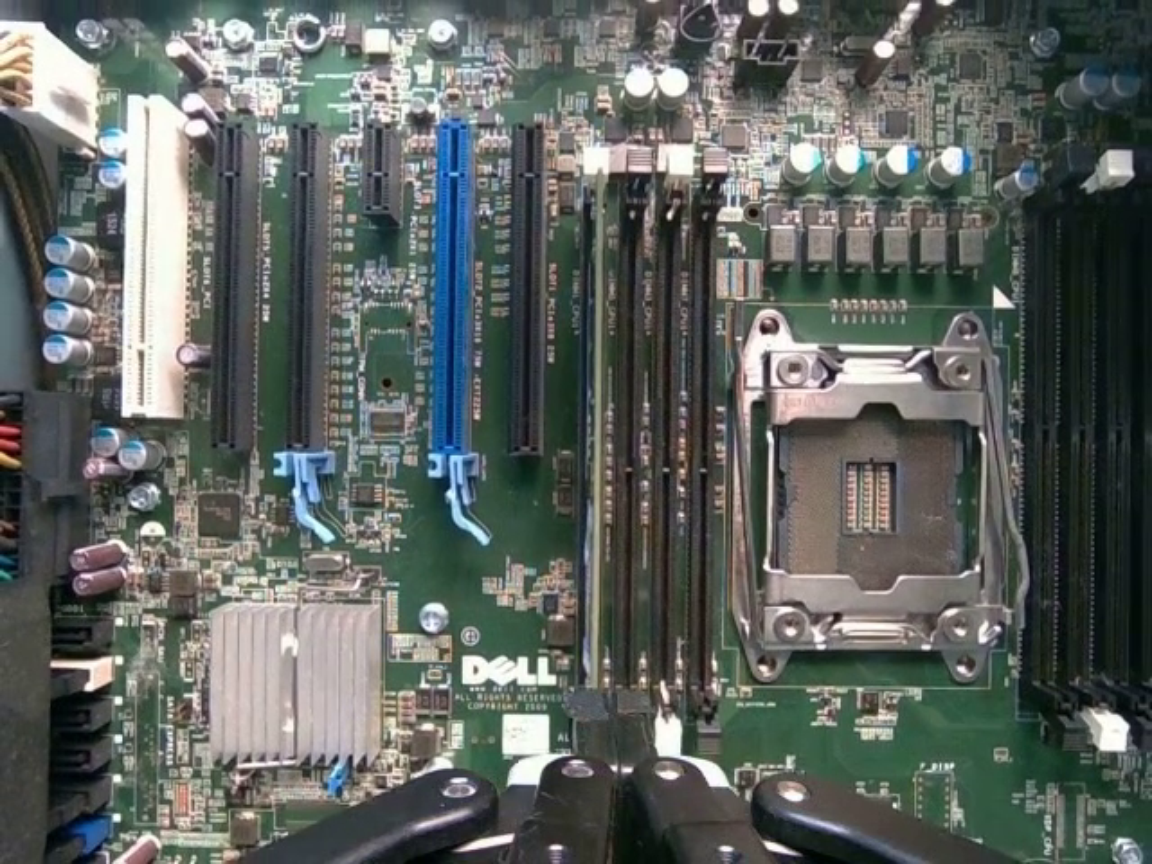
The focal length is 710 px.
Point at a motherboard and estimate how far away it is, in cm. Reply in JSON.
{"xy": [549, 360], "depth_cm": 20.0}
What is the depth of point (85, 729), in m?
0.192
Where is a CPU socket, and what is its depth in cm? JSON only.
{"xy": [866, 517], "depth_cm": 19.8}
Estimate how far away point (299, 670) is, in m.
0.191
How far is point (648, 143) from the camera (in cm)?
20.1
